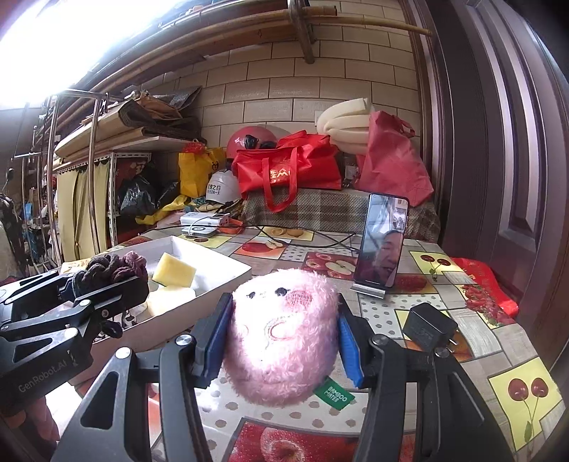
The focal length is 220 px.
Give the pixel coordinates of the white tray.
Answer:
(228, 275)

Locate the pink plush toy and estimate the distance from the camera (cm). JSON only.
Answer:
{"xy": [281, 338], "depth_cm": 8.2}

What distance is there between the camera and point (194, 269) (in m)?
0.312

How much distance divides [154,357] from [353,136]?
0.869 m

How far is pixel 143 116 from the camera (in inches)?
27.39

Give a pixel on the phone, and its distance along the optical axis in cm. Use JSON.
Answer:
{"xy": [382, 242], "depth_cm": 34.0}

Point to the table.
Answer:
[480,320]

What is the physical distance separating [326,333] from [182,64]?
163.7 cm

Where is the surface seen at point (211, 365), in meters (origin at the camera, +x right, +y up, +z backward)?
(-0.027, -0.047, -0.071)

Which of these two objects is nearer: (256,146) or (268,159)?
(268,159)

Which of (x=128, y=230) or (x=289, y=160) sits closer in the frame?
(x=289, y=160)

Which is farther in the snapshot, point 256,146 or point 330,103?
point 330,103

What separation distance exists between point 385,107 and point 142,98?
1164 mm

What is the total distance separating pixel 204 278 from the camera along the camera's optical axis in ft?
1.165

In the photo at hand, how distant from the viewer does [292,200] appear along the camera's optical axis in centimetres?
72.5

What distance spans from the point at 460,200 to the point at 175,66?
173.6cm

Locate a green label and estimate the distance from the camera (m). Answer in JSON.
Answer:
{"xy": [334, 393], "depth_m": 0.076}

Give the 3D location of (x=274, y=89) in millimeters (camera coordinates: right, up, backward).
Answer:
(-40, 819, -977)

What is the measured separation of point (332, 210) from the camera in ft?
2.462

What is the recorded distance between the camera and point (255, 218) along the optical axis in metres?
0.841

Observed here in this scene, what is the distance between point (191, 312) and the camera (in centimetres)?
23.4

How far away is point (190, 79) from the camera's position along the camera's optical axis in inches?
41.34

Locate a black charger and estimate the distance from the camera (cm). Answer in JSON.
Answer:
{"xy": [429, 327], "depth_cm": 19.8}
